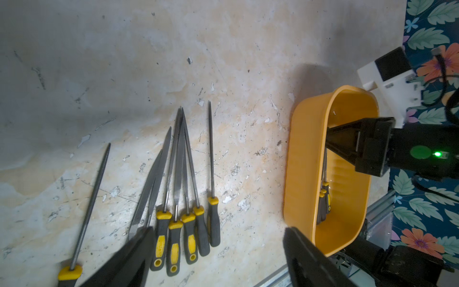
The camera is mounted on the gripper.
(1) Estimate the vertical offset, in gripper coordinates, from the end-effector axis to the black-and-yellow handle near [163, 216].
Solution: down by 63 mm
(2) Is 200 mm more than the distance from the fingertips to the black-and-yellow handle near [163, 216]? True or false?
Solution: true
